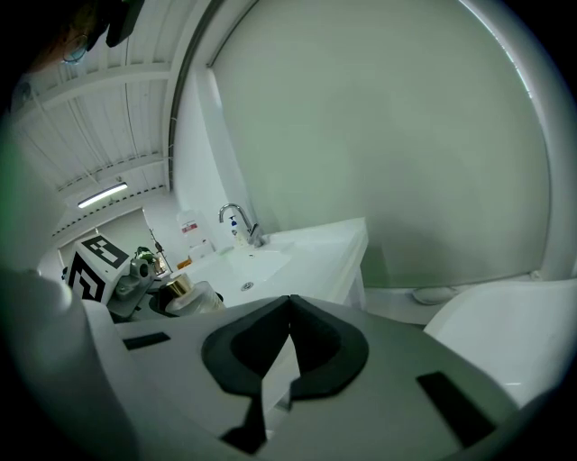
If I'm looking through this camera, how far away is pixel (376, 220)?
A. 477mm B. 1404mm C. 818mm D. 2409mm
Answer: A. 477mm
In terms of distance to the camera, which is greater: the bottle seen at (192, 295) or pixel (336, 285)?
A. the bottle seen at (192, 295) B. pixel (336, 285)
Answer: B. pixel (336, 285)
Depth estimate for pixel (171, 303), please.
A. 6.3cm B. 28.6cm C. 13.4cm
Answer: C. 13.4cm
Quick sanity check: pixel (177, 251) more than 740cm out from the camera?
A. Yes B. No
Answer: B. No
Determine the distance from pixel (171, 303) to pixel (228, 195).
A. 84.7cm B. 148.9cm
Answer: A. 84.7cm
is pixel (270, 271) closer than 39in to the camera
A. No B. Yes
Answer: B. Yes
